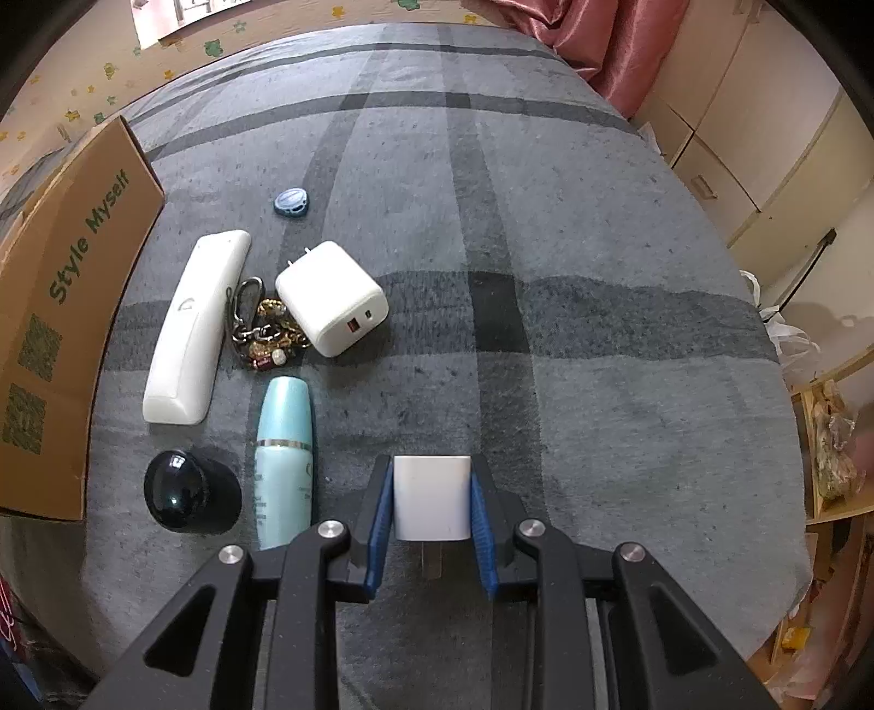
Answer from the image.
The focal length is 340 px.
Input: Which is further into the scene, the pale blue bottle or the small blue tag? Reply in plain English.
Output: The small blue tag is farther.
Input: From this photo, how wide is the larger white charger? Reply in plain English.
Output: roughly 0.041m
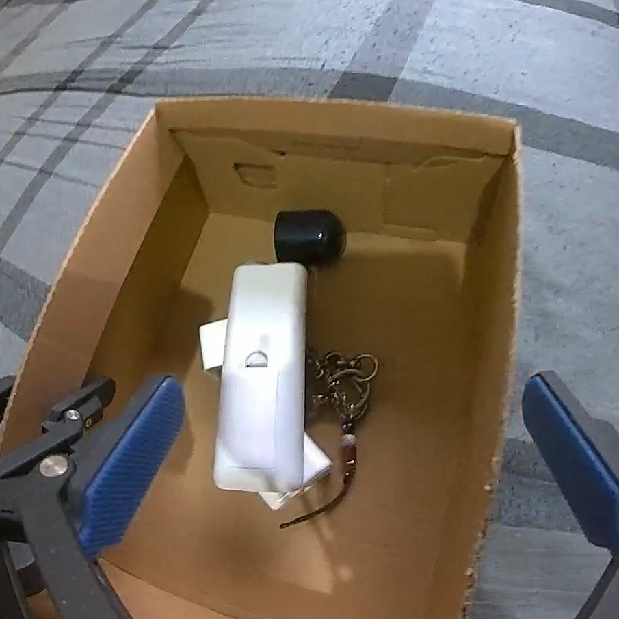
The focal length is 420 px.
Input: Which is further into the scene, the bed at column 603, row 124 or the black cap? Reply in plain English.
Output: The bed is farther.
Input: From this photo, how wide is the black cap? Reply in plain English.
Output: roughly 0.046m
